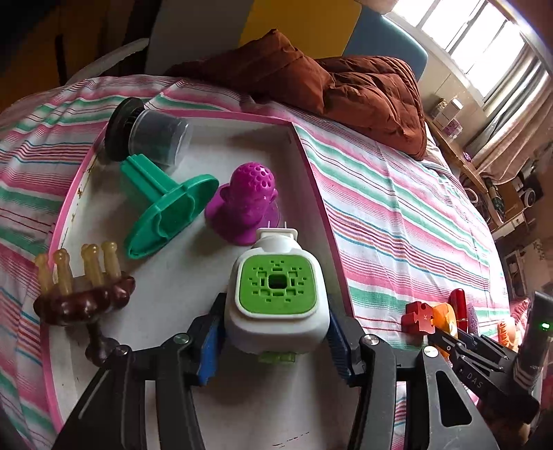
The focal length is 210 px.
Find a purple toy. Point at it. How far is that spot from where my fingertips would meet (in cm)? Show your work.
Where the fingertips would meet: at (274, 297), depth ≈ 13.1 cm
Purple toy: at (242, 207), depth ≈ 13.2 cm
Ahead = object depth − fingertip depth = 13.2 − 13.1 = 0.1 cm
Right of the fingertips ≈ -2.0 cm
Down from the fingertips ≈ -5.7 cm
Straight-line distance = √(ahead² + right² + down²) = √(0.1² + (-2.0)² + (-5.7)²) = 6.0 cm
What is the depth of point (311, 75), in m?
0.230
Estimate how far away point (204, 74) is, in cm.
23.0
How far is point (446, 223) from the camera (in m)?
0.301
